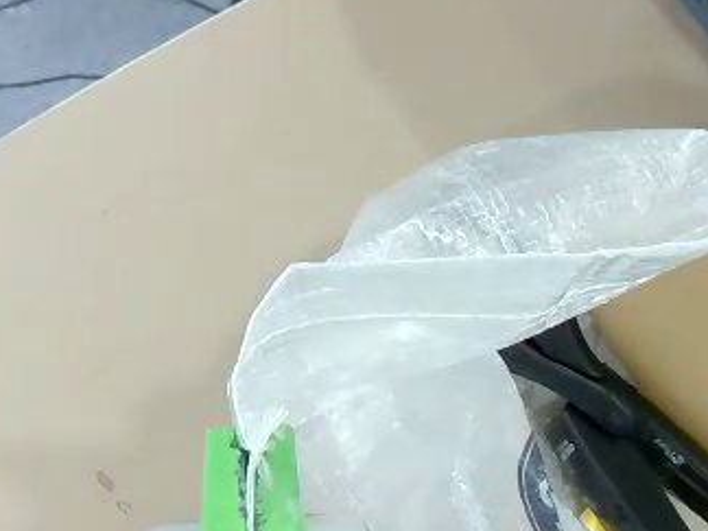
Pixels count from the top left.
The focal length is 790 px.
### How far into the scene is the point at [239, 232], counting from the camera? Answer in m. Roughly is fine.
0.36 metres

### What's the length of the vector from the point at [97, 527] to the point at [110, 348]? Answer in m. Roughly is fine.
0.08 metres

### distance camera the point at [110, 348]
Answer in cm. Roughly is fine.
34 centimetres

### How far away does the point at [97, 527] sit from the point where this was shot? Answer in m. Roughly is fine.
0.32 metres

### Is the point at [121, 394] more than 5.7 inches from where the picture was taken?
yes

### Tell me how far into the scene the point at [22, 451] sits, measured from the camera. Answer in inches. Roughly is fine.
13 inches

